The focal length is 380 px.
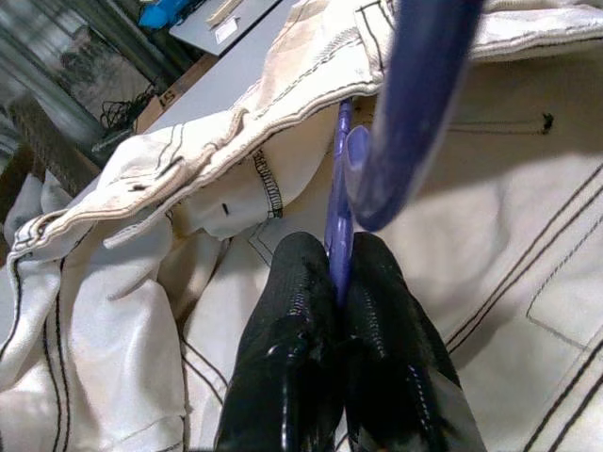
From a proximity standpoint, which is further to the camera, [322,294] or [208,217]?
[208,217]

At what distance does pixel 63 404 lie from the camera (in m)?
0.169

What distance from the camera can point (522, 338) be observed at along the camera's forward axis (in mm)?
137

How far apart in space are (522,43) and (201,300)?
0.196 m

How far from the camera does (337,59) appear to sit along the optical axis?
116mm

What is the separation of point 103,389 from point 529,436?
17.3cm

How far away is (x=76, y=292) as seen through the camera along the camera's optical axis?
0.182 metres

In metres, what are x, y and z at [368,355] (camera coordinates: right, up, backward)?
(0.011, -0.021, -0.060)

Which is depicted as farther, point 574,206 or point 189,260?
point 189,260

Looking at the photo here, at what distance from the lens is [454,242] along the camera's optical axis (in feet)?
0.537

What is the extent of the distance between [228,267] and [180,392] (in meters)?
0.070

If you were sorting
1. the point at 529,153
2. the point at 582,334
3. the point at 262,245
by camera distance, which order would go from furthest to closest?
1. the point at 262,245
2. the point at 529,153
3. the point at 582,334

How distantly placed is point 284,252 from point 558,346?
110 millimetres

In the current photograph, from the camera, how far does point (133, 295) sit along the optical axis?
18.9cm

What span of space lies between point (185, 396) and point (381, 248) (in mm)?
159

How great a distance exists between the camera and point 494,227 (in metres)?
0.158

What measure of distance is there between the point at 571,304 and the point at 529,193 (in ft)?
0.155

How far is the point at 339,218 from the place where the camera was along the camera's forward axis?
7.7 cm

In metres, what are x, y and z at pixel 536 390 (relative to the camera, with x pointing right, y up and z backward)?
(0.078, -0.056, -0.127)

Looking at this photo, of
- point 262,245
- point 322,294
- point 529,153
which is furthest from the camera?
point 262,245

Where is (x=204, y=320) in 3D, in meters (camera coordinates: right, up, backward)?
(-0.054, -0.055, -0.214)

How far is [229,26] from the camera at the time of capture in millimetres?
763

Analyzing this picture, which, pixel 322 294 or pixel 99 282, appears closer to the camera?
pixel 322 294
